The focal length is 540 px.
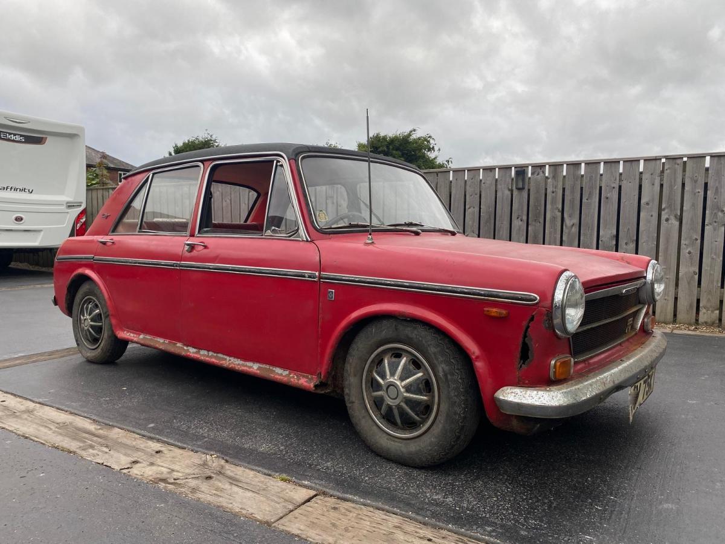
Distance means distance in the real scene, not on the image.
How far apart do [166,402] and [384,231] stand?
73.1 inches

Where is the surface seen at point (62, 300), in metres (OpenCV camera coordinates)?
(-2.65, 0.25, 4.74)

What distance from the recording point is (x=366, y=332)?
2734 mm

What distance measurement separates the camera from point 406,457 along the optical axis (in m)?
2.59

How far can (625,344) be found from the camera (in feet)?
9.80

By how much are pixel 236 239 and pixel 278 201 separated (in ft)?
1.25

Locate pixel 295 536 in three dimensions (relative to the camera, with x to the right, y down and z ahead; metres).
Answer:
(-0.26, 1.01, 2.04)

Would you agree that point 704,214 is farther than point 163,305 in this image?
Yes

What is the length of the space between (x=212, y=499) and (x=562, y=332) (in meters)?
1.66

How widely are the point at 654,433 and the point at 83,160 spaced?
38.6 ft

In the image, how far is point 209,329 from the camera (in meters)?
3.46

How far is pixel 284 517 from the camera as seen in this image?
216 cm

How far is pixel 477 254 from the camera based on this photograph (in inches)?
99.9

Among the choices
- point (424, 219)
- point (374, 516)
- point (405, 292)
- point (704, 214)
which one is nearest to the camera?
point (374, 516)

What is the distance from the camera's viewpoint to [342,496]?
2326mm

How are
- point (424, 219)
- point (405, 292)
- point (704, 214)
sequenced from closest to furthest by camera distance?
point (405, 292), point (424, 219), point (704, 214)

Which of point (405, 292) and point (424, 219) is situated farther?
point (424, 219)

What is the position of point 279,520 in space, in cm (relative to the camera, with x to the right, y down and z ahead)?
(-33, 100, 215)

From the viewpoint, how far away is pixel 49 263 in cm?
1329

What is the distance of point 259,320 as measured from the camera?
3166 millimetres

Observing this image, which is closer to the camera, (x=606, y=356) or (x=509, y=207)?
(x=606, y=356)

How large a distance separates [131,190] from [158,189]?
0.35 metres

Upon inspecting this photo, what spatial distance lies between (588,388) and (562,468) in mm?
535
